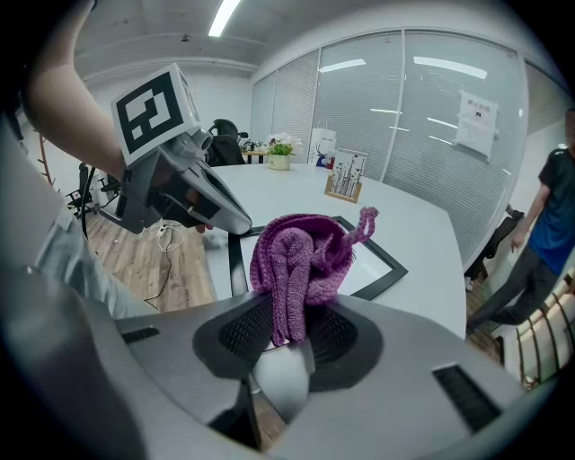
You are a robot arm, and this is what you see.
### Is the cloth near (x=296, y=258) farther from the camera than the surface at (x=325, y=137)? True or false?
false

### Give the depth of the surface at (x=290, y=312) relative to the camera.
around 8.8 centimeters

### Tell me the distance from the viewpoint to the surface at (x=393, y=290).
around 13.1 centimeters

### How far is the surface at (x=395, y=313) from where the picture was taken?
around 5.3 centimeters

